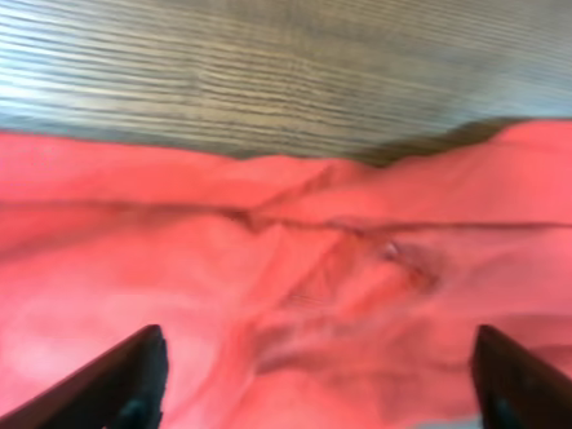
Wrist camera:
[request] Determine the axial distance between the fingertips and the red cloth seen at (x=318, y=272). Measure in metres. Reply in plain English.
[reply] 0.089 m forward.
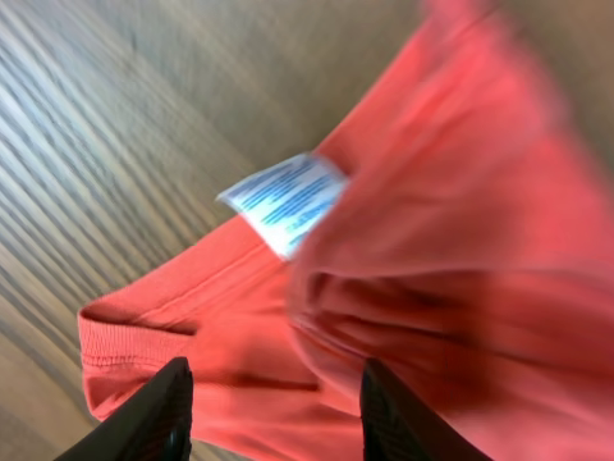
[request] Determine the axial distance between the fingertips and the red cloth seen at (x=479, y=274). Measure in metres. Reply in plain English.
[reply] 0.052 m forward.
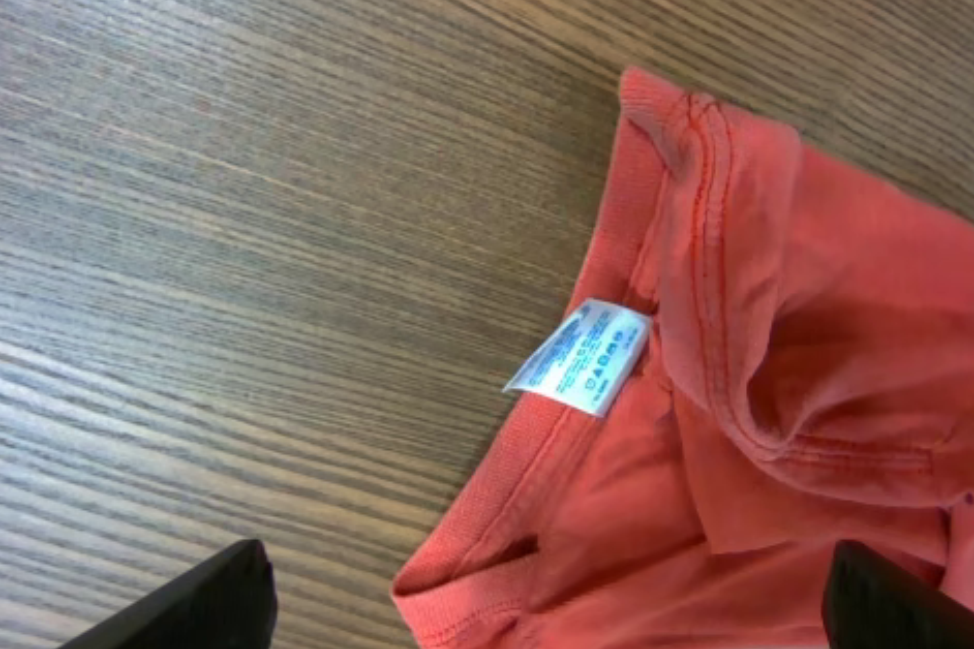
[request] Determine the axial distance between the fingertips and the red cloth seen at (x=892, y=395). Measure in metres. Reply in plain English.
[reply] 0.105 m forward.
